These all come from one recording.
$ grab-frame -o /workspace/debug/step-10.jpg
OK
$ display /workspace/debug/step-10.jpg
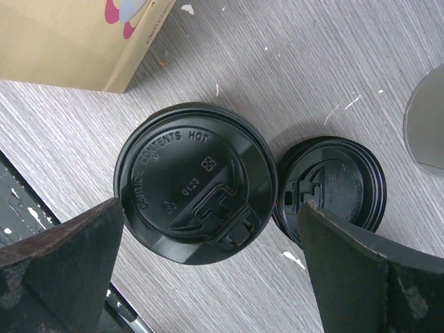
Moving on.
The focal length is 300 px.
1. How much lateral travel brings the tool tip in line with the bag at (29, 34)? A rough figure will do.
left: 51 millimetres
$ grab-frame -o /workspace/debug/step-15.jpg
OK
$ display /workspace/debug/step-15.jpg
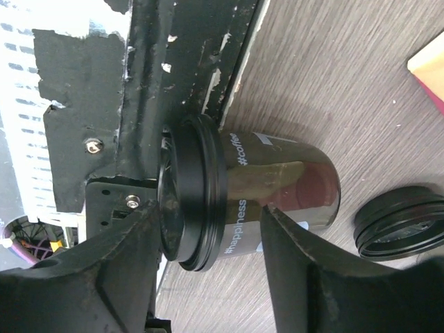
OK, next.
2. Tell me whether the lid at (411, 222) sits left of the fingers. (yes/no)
no
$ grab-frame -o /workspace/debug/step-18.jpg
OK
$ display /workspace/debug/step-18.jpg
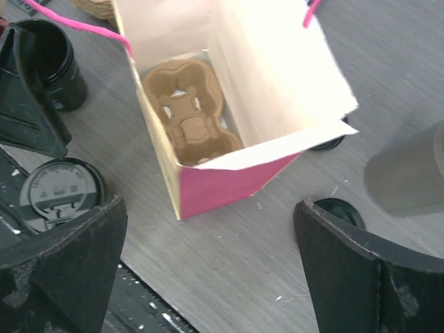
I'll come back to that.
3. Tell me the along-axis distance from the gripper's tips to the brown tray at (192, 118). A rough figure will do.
about 245 millimetres
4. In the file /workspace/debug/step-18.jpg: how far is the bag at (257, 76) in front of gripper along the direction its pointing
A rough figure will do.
about 176 millimetres
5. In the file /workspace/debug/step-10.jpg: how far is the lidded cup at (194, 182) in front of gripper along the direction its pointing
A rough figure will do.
about 12 millimetres
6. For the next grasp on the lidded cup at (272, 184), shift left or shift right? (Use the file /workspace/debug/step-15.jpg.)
right
